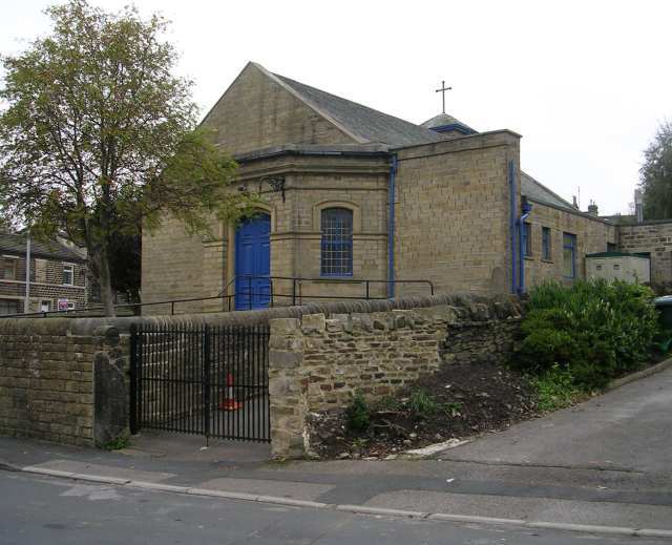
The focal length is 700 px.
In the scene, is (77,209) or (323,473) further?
(77,209)

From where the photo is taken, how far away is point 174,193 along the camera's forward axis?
16062mm

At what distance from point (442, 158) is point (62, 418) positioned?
11345 mm

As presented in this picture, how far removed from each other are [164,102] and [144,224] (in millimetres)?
3422

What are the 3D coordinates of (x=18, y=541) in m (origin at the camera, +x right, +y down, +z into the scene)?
(-2.86, 2.42, 6.33)

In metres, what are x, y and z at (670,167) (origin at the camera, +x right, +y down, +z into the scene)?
(19.35, -6.08, 40.69)

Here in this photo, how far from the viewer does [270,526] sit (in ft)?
22.6

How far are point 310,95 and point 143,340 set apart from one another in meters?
13.3

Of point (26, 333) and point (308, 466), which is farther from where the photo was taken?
point (26, 333)

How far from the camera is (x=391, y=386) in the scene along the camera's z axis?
1167 cm

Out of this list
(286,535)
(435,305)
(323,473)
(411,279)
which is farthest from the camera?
(411,279)

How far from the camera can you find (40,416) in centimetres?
1256

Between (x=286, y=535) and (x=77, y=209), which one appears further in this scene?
(x=77, y=209)

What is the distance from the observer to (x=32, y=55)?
14.5 m

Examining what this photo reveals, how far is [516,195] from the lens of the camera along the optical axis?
17.8 m

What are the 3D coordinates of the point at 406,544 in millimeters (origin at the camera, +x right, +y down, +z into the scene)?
(615, 2361, 6105)

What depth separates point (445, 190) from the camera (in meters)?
18.5

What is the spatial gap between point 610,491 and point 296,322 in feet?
15.6

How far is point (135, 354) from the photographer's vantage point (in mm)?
12094

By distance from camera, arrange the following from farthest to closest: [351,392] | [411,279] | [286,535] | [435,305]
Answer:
[411,279] > [435,305] > [351,392] > [286,535]

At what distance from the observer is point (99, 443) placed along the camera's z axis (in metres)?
11.7

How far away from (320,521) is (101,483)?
12.6 ft

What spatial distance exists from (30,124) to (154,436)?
7.03m
